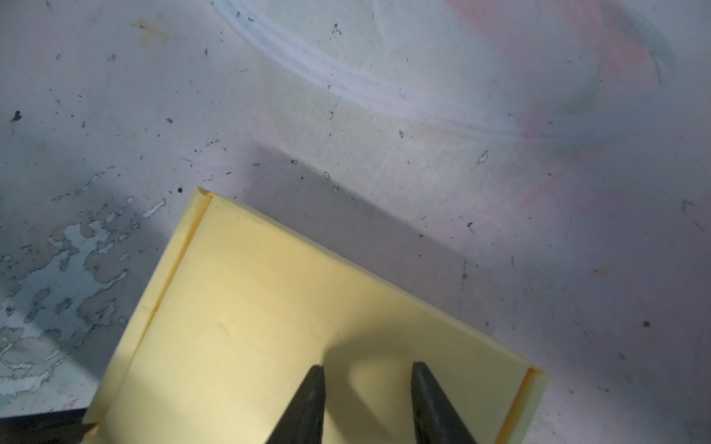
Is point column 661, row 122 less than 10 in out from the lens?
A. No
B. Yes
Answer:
B
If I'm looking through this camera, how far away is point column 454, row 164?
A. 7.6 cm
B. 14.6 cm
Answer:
B
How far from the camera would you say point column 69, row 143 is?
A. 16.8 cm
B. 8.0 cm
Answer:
A
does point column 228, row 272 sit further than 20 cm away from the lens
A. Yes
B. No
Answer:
B
